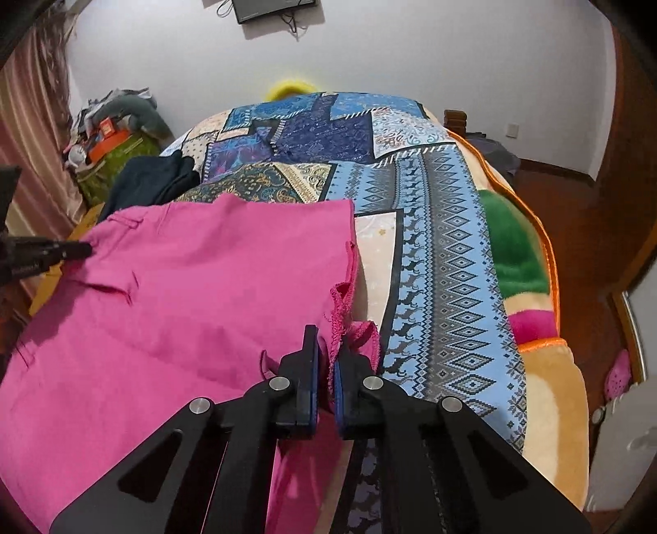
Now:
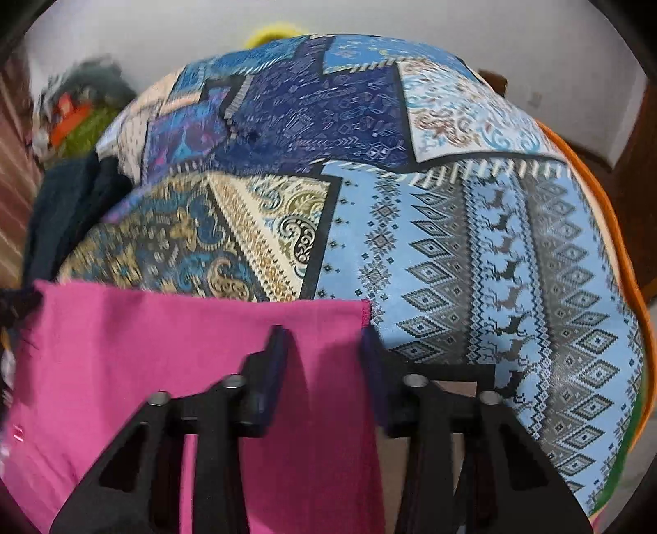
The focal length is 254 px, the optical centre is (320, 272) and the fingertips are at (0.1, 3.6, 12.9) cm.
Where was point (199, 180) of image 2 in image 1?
[268, 164]
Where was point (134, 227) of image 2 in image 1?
[231, 181]
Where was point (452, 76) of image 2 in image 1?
[399, 115]
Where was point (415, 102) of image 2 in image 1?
[377, 132]
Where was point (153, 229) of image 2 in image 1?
[246, 179]
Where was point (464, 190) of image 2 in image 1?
[395, 165]
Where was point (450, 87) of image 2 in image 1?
[396, 121]
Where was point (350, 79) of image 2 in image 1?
[344, 122]
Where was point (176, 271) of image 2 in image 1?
[260, 193]
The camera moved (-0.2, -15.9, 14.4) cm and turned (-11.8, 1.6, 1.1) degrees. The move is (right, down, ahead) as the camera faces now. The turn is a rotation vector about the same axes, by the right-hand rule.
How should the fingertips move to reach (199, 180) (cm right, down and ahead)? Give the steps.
Match in image 1: (268, 164)
Lens distortion: too large to triangulate
Depth by eye ~ 15.7 cm
Right of the camera ~ -8.6 cm
Down from the camera ~ -6.5 cm
Offset = (right, down, depth) - fingertips = (-8.6, -6.5, 15.7) - (0.1, 3.6, 12.9) = (-8.7, -10.1, 2.8) cm
Between the fingers? no
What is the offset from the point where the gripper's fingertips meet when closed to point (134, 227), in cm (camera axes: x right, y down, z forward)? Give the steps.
Match in image 1: (231, 181)
Lens distortion: too large to triangulate
Depth by eye ~ 14.9 cm
Right of the camera ~ -13.9 cm
Down from the camera ~ -3.3 cm
Offset = (right, down, depth) - fingertips = (-13.9, -3.3, 14.9) - (0.1, 3.6, 12.9) = (-14.0, -6.9, 2.0) cm
Between the fingers? no
